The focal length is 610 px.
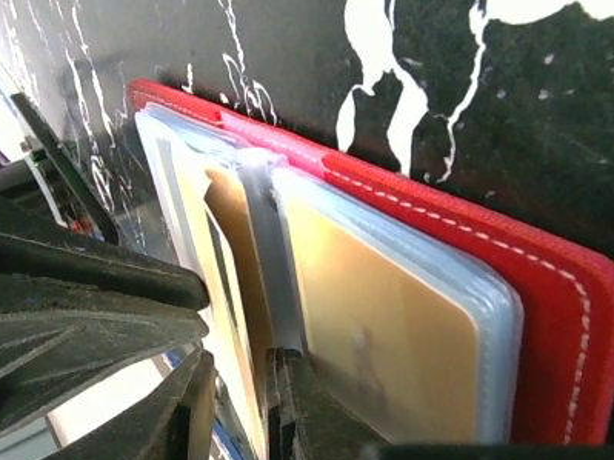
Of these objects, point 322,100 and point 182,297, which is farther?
point 182,297

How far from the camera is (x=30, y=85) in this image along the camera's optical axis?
395 mm

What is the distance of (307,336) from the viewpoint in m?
0.135

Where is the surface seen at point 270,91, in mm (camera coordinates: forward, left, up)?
(129, 8, 29)

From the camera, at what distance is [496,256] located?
0.083 m

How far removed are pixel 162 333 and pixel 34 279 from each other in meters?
0.038

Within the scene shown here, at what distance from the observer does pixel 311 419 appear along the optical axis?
92 millimetres

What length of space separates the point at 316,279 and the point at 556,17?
6.6 centimetres

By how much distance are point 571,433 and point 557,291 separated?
2.2cm

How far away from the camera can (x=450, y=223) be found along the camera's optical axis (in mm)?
90

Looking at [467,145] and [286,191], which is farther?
[286,191]

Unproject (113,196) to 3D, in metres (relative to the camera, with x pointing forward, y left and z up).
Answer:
(0.308, 0.099, 0.017)

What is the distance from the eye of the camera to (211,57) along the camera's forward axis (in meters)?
0.146

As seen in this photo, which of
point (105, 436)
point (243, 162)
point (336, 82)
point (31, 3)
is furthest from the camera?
point (31, 3)

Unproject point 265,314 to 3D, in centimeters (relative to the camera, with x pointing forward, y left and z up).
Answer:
(14.4, 1.0, -2.0)

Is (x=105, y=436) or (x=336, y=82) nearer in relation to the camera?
(x=105, y=436)

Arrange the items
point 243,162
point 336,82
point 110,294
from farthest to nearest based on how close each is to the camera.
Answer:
point 110,294 > point 243,162 > point 336,82

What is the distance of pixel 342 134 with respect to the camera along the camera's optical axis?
0.368ft

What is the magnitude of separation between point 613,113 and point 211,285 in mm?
122

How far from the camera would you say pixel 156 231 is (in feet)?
0.839

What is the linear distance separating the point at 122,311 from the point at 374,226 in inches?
3.42

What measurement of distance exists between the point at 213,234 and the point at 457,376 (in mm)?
77

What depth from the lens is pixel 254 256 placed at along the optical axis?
136mm
